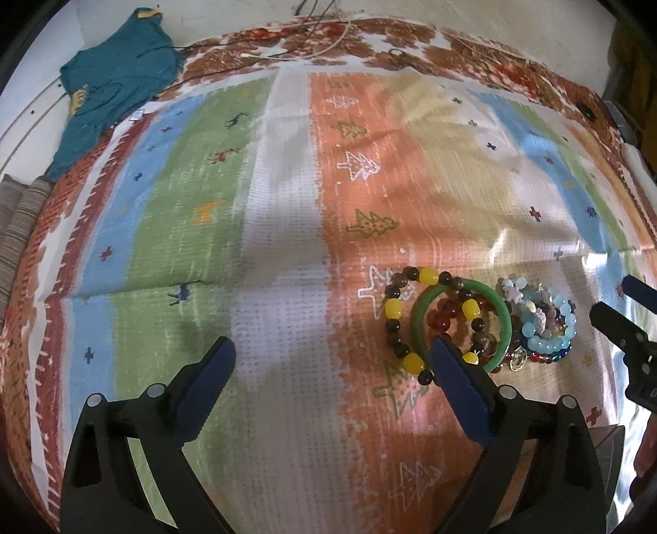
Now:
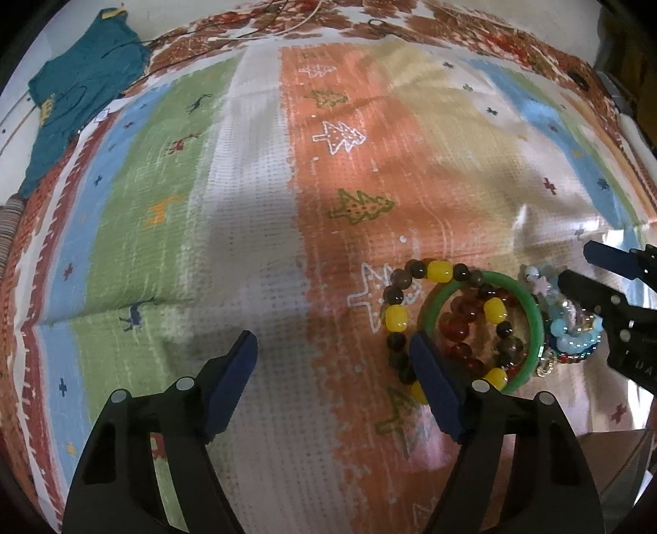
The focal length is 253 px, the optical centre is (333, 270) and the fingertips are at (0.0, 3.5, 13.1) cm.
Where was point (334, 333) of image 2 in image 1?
[346, 317]
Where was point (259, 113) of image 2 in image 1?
[292, 138]
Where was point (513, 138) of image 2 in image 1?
[505, 171]
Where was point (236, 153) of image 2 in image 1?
[272, 171]
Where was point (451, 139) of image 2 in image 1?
[450, 172]
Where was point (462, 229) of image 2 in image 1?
[450, 246]
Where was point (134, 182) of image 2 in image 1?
[178, 184]
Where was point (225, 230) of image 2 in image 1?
[264, 233]
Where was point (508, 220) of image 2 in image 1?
[490, 241]
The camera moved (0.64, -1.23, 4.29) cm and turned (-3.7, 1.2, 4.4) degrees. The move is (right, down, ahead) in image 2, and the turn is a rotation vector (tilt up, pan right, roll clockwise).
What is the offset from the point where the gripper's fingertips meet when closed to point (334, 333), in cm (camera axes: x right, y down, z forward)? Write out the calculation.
In image 1: (346, 317)
Lens distortion: small
Corrected for the turn = (346, 317) rotated by (3.7, -1.2, -4.4) degrees = (344, 299)
Parallax in y = 299 - 333 = -34 px
Pixels from centre = 299 - 270 = 29 px
Depth = (focal length * move down - pixels from centre * move ahead) / parallax = (253 * (-1.23) - 29 * 4.29) / (-34) = (-311.19 - 124.41) / (-34) = -435.6 / (-34) = 12.8 cm
Right of the camera = (x - centre x) * depth / focal length = (334 - 333) * 12.8 / 253 = 0.1 cm
Down from the camera = (y - centre y) * depth / focal length = (333 - 270) * 12.8 / 253 = 3.2 cm
From the fingertips = (right, down, depth) - fingertips = (0.1, 3.2, 12.8) - (0.0, 3.5, 13.1) = (0.1, -0.3, -0.3) cm
Between the fingers? yes
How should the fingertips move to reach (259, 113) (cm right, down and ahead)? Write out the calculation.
In image 1: (292, 138)
Lens distortion: too large to triangulate
Depth ≈ 19.0 cm
Right of the camera ≈ -6.7 cm
Down from the camera ≈ -14.2 cm
From the fingertips = (right, down, depth) - fingertips = (-6.7, -14.2, 19.0) - (0.0, 3.5, 13.1) = (-6.7, -17.7, 5.9) cm
Between the fingers? no
